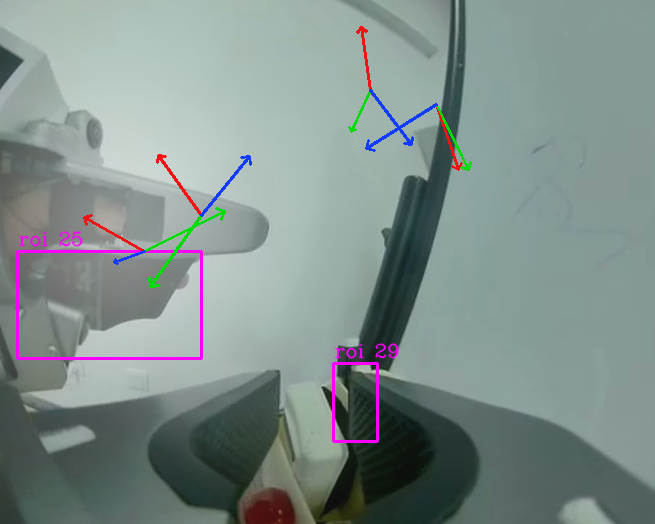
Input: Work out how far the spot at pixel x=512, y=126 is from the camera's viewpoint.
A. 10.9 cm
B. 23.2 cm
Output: A
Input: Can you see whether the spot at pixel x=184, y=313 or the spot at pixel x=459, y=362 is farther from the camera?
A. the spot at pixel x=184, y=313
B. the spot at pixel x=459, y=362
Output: A
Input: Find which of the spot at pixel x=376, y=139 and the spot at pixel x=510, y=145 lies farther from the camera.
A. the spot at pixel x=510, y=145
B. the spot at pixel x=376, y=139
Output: B
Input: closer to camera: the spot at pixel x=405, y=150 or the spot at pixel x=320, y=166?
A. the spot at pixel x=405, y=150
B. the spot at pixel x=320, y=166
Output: B
